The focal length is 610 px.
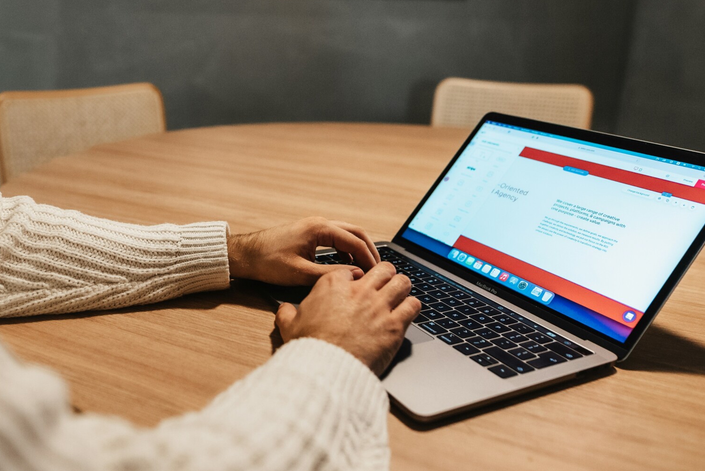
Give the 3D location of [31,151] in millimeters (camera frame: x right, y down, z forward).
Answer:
(-869, -228, 1621)

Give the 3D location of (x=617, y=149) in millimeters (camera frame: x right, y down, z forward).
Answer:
(309, -100, 708)

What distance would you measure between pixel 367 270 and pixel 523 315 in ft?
0.66

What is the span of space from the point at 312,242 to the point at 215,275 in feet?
0.40

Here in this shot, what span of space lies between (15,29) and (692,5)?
9.59 feet

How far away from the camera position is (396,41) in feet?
9.51

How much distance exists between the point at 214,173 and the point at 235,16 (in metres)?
1.75

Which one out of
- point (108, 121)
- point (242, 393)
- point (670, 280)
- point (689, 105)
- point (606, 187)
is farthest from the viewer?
point (689, 105)

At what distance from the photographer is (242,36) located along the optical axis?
2767 mm

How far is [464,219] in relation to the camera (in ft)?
2.59

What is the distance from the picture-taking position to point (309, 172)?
1286 millimetres

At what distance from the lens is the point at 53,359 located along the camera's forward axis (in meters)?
0.57

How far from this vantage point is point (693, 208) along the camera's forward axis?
0.61 meters

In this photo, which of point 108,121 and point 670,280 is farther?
point 108,121

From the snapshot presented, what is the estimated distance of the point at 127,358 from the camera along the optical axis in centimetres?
58

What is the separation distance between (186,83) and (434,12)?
122cm

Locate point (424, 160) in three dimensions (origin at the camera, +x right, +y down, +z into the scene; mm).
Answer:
(169, -177, 1429)

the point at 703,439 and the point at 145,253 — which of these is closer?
the point at 703,439

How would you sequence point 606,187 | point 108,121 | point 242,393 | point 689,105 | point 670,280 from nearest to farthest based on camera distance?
point 242,393 < point 670,280 < point 606,187 < point 108,121 < point 689,105

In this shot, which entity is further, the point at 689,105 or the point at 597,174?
the point at 689,105

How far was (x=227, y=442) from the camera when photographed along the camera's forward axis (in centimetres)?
36

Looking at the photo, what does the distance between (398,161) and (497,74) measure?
5.99 ft

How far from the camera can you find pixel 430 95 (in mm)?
3010
